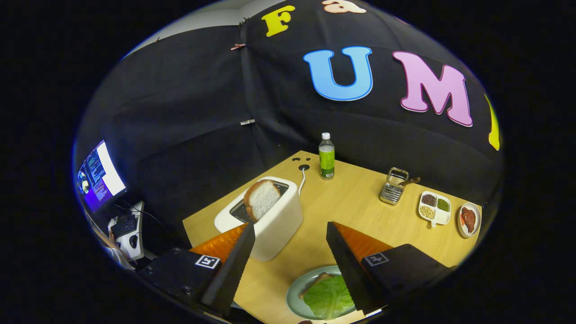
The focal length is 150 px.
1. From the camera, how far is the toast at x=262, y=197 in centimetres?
30.5 centimetres.
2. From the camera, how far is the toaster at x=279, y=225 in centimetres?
30.7 centimetres.
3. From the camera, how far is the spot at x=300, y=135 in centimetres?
87.7 centimetres.
